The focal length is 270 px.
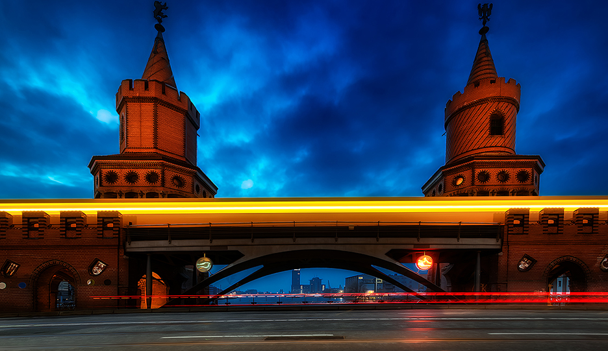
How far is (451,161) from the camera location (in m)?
23.3

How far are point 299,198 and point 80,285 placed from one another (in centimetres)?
1283

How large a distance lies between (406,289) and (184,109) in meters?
22.4

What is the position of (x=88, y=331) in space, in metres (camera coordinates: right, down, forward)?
(-6.94, 5.06, 8.98)

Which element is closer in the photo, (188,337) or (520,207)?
(188,337)

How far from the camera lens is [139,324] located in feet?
34.0

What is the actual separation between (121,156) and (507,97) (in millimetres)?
31064

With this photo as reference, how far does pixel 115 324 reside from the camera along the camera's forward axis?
1047 centimetres

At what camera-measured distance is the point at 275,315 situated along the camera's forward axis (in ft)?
39.4

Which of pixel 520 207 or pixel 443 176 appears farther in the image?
pixel 443 176

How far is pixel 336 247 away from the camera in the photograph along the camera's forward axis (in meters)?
15.6

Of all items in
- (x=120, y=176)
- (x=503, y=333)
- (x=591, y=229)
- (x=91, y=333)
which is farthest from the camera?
(x=120, y=176)

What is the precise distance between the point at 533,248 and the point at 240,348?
16.6 metres

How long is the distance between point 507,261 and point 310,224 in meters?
11.3

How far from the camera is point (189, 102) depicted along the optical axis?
24494 millimetres

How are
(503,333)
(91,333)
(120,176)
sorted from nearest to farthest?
1. (503,333)
2. (91,333)
3. (120,176)

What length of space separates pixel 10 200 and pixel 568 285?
62.0m

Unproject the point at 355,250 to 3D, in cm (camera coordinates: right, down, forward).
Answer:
(300, 431, 1558)

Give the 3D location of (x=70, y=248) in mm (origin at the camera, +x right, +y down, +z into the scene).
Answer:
(-12859, 4052, 15290)

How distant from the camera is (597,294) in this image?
1422 cm

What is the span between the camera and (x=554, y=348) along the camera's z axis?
6026 mm

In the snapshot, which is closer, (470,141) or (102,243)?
(102,243)

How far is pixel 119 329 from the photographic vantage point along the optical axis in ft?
30.8
